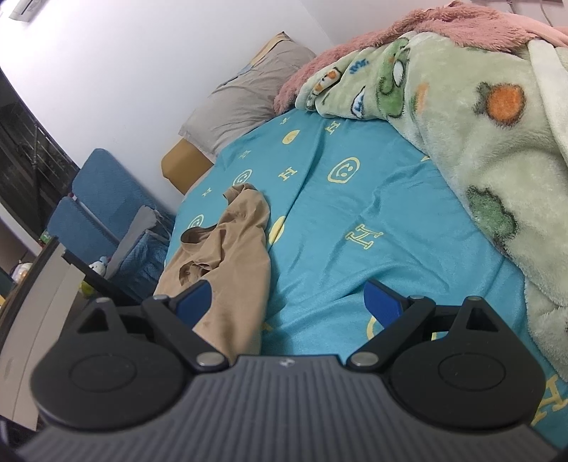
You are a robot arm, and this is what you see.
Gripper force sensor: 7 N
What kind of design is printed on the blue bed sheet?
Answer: It has yellow smiley faces and yellow lettering printed on it.
For this photo, is the point at (107, 71) or pixel (430, 220) closer to the camera?
Answer: pixel (430, 220)
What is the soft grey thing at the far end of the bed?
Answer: It is a pillow.
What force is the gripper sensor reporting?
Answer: 7 N
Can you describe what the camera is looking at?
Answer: The view shows a bed with a blue sheet, with a crumpled brown cloth lying on it and a fluffy patterned blanket bunched up along the right side. A grey pillow rests at the far end near a pale wall, and a blue chair stands to the left. The black gripper's two jaws are in the foreground.
